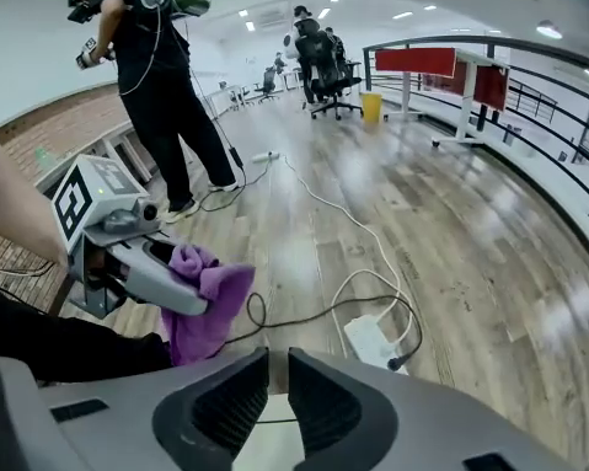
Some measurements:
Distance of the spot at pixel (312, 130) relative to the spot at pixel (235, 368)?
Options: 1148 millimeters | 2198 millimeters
2198 millimeters
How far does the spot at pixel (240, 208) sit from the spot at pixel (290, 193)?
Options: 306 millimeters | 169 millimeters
306 millimeters
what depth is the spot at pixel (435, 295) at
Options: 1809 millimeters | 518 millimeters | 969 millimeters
518 millimeters
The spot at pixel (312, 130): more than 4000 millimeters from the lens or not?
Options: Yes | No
No
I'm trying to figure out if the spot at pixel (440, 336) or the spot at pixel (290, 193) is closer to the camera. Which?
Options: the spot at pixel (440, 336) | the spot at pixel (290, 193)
the spot at pixel (440, 336)
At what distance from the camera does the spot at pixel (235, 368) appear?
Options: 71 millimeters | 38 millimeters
71 millimeters
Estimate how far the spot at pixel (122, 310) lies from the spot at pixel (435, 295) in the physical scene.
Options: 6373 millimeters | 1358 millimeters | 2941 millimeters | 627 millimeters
1358 millimeters
